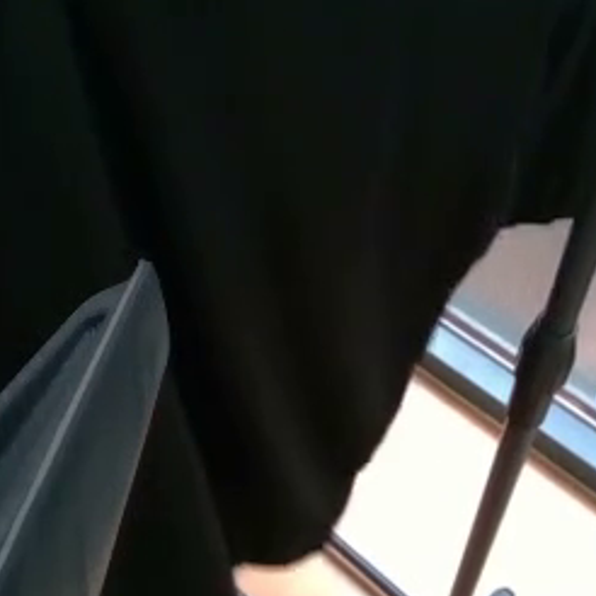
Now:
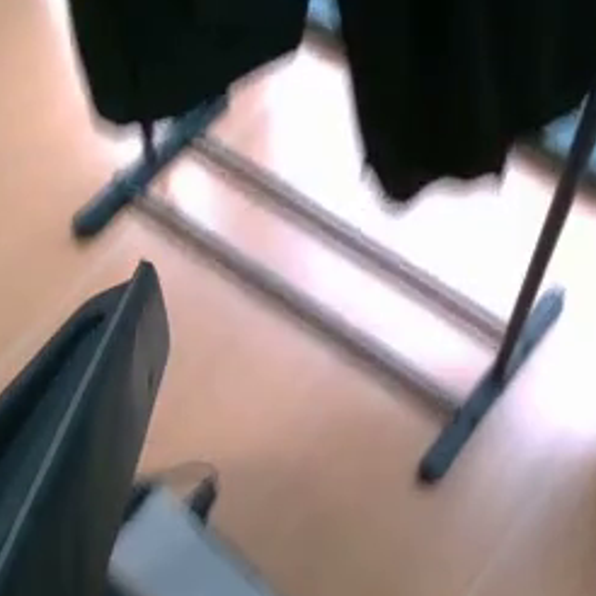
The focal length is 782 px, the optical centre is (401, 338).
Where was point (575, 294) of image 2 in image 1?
[528, 595]
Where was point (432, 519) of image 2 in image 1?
out of view
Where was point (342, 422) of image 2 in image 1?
out of view
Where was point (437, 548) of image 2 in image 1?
out of view
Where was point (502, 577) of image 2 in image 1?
out of view
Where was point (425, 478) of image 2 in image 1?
out of view
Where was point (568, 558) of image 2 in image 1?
out of view
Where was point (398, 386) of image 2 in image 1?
out of view
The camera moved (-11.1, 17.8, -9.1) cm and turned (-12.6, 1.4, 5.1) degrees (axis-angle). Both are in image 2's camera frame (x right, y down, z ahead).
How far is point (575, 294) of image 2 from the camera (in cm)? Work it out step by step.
Match in image 1: (528, 595)
Lens distortion: small
Corrected for the turn = (528, 595) rotated by (12.6, -1.4, -5.1) degrees = (517, 403)
Parallax in y = 403 - 294 = 109 px
Pixels from centre = 403 - 338 = 65 px
Depth = (focal length * move down - pixels from centre * move ahead) / parallax = (782 * 17.8 - 65 * (-9.1)) / 109 = (13919.6 - (-591.5)) / 109 = 14511.1 / 109 = 133.1 cm
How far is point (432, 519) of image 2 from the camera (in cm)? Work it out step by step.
Match in image 1: out of view, so can't triangulate
Estimated depth ~ 115.9 cm
